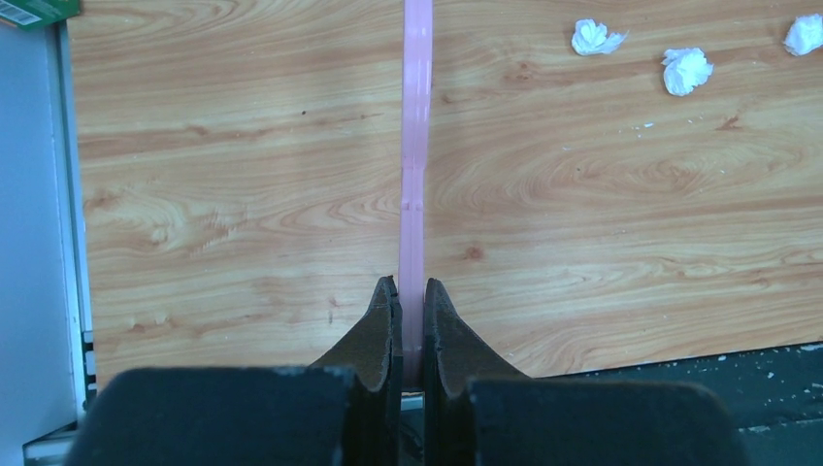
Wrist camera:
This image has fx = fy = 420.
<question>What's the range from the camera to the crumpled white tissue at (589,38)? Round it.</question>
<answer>It's about 14 inches away.</answer>
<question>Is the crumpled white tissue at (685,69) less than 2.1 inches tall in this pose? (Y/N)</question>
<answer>Y</answer>
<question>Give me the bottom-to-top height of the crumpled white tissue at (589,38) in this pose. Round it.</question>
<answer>It stands 1 inch high.</answer>
